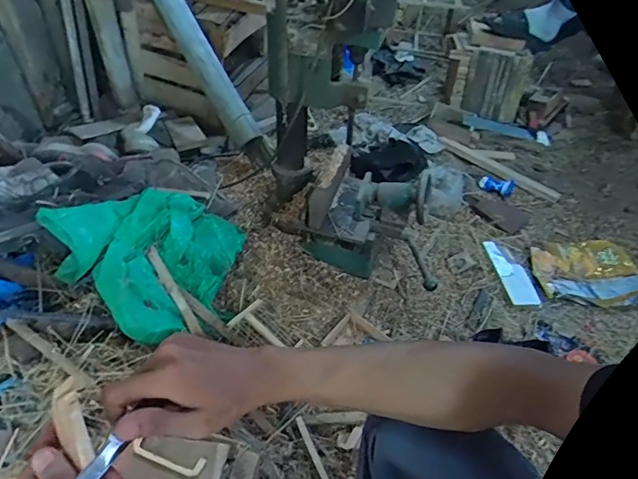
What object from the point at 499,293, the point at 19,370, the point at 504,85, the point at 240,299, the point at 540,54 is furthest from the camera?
the point at 540,54

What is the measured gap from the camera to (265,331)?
0.957m

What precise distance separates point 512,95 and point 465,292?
1196mm

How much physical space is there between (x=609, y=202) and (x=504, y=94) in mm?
647

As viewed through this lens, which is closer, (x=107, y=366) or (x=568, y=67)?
(x=107, y=366)

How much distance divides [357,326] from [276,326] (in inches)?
6.81

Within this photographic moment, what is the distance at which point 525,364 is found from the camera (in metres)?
0.397

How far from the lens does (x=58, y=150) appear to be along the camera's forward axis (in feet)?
4.274

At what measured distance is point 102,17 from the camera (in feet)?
4.607

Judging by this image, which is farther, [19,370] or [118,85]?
[118,85]

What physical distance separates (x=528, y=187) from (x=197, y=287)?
3.643ft

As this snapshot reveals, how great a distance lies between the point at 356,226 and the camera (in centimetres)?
104.6

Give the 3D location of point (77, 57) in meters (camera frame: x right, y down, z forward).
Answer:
(-0.758, -0.571, 1.508)

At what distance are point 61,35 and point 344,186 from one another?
1038 millimetres

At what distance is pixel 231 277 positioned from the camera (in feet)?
3.643

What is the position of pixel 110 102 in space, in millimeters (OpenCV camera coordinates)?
(-691, -453, 1588)

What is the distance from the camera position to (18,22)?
1339 millimetres

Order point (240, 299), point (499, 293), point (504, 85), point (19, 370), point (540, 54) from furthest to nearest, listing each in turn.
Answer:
point (540, 54)
point (504, 85)
point (499, 293)
point (240, 299)
point (19, 370)

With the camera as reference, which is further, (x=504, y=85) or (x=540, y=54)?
(x=540, y=54)

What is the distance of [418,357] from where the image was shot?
0.397m

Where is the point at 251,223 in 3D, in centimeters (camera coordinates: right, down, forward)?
(-17.1, -4.0, 120.6)

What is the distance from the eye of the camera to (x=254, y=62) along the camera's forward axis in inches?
68.52

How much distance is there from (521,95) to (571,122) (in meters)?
0.240
